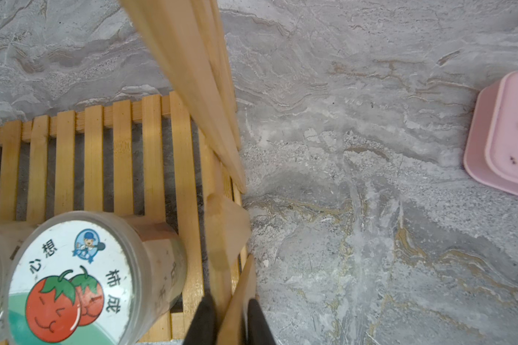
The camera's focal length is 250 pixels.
side shift to align with the tomato jar at pixel (71, 293) = left 0.088 m
end effector to the tomato jar at pixel (71, 293) axial = 0.030 m
